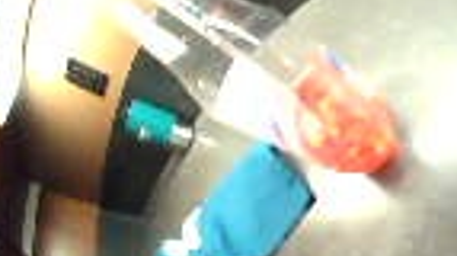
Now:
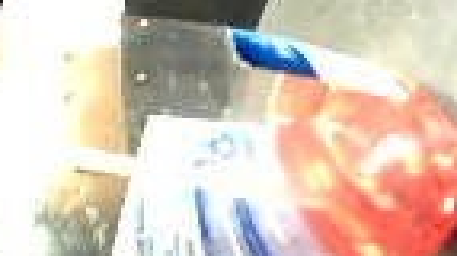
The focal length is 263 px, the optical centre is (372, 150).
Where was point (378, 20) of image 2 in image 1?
[368, 59]
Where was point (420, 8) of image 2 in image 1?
[394, 60]
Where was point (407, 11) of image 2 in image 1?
[386, 59]
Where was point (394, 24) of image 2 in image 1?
[377, 62]
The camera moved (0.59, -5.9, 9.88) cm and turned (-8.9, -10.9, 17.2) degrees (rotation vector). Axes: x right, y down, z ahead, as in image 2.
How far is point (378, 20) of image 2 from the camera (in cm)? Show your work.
Same point in image 1: (368, 59)
Lens distortion: too large to triangulate
Depth by eye ~ 15.0 cm
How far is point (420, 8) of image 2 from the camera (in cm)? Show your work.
Same point in image 1: (394, 60)
Lens distortion: too large to triangulate
Depth by eye ~ 12.8 cm
